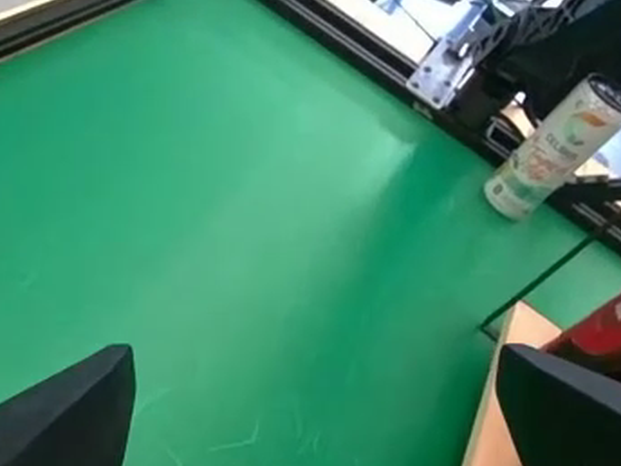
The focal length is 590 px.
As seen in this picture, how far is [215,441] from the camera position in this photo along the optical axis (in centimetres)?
35.1

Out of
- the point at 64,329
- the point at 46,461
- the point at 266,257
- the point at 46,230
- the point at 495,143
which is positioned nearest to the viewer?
the point at 46,461

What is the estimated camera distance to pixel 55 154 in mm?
436

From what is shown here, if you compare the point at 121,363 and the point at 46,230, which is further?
the point at 46,230

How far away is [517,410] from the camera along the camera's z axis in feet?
0.334

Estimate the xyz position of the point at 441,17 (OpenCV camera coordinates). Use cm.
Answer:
(64.2, -106.9, 303.3)

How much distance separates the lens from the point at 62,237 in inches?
15.50

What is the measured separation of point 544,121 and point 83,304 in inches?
18.80

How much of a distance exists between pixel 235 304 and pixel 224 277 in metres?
0.024

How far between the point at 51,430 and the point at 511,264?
1.943 feet

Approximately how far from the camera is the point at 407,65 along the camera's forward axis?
750mm

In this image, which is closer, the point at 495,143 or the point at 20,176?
the point at 20,176

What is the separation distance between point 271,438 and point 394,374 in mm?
122

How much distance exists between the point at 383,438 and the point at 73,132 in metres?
0.334

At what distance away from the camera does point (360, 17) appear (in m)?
0.796

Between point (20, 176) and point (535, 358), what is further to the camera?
point (20, 176)

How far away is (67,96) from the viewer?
18.95 inches

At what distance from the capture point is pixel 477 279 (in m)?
0.572

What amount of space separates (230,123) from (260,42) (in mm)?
160

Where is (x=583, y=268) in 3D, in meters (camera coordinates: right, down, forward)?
(0.301, 0.040, 0.670)

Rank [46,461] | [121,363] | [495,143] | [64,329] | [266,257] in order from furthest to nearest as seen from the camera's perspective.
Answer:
[495,143] → [266,257] → [64,329] → [121,363] → [46,461]

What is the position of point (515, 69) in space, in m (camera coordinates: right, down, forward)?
(0.212, -0.169, 0.638)

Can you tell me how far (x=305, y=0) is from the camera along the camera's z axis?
0.751 metres
